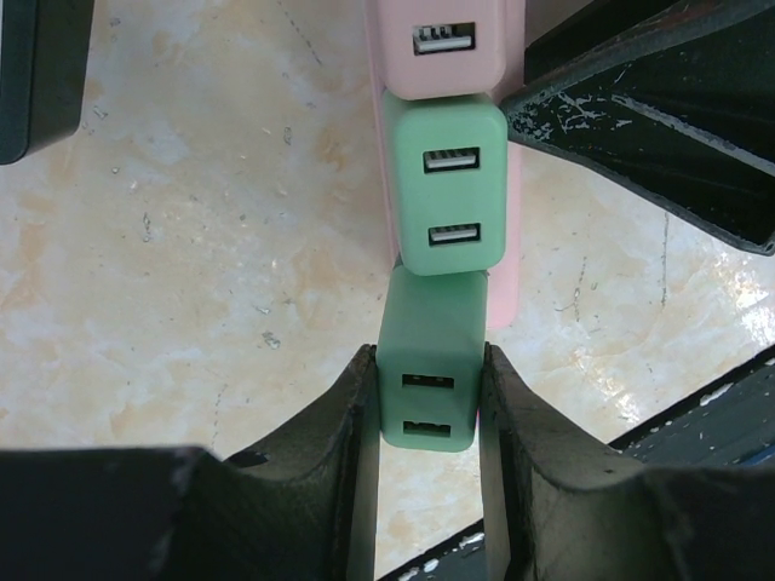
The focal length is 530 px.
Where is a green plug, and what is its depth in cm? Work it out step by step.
Pixel: (432, 323)
Endpoints: (377, 354), (482, 363)
Apparent size = sqrt((482 - 377)^2 + (363 - 354)^2) = 105 px
True size: about 2.4 cm
Depth = focal length * true size / apparent size = 530 * 2.4 / 105 = 12.1 cm
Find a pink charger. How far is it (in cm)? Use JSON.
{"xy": [447, 69], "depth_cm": 10.4}
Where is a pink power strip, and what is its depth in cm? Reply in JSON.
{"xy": [383, 45], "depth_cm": 10.1}
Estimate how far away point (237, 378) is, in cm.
22.6
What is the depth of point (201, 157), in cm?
17.8
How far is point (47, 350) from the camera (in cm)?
20.8
